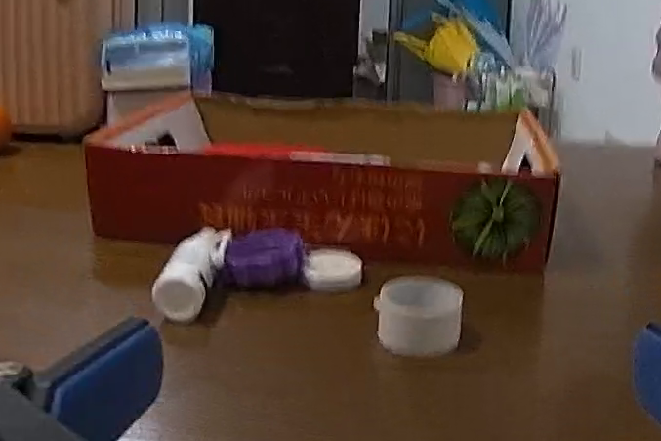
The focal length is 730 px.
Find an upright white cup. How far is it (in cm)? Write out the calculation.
Pixel: (419, 314)
Opposite edges: (377, 316), (462, 316)
Span in the image = 462 - 377 = 85 px
Actual span ≈ 4.4 cm
Distance = focal length · actual span / span in the image = 730 · 4.4 / 85 = 37.8 cm
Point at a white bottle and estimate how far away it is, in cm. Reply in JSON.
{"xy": [189, 277], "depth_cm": 38.3}
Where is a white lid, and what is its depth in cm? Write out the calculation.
Pixel: (332, 271)
Opposite edges: (302, 270), (362, 270)
Span in the image = 362 - 302 = 60 px
Actual span ≈ 3.8 cm
Distance = focal length · actual span / span in the image = 730 · 3.8 / 60 = 46.2 cm
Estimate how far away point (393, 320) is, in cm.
37.0
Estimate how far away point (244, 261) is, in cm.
42.4
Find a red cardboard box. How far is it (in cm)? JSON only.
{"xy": [321, 218], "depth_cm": 47.4}
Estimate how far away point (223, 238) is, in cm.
46.0
